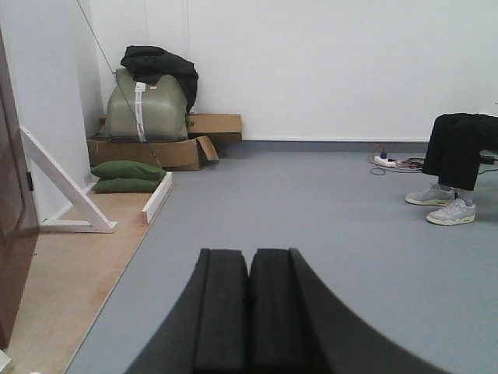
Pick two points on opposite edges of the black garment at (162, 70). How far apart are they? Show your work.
Actual size ≈ 62.2 cm
Endpoints: (126, 49), (196, 91)
Apparent size = √((196 − 126)² + (91 − 49)²) = 82 px
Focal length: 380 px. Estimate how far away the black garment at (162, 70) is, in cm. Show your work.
Distance from the camera = focal length × actual size ÷ apparent size = 380 × 62.2 ÷ 82 = 288.2 cm
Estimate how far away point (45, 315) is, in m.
1.43
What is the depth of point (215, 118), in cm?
316.8
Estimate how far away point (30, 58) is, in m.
1.92
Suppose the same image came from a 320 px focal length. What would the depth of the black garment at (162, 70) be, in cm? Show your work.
Distance from the camera = focal length × actual size ÷ apparent size = 320 × 62.2 ÷ 82 = 242.7 cm
